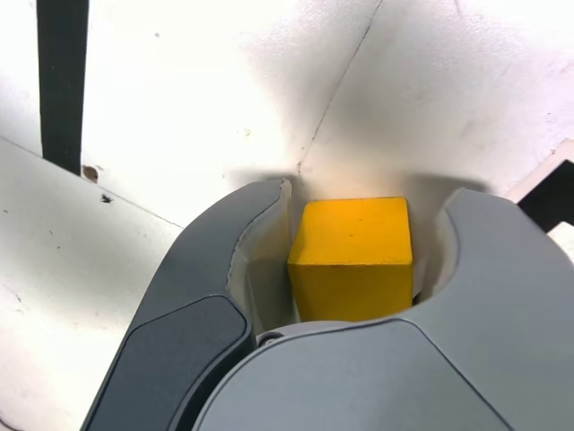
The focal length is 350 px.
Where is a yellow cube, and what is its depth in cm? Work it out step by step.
Position in the image: (352, 255)
Opposite edges: (288, 263), (411, 257)
Size in pixels = √((411 - 288)² + (263 - 257)²) = 123 px
Real size ≈ 3.9 cm
Distance = focal length · real size / size in pixels = 350 · 3.9 / 123 = 11.1 cm
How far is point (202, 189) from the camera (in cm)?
15.8
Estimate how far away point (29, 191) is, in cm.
18.4
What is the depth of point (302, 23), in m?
0.112
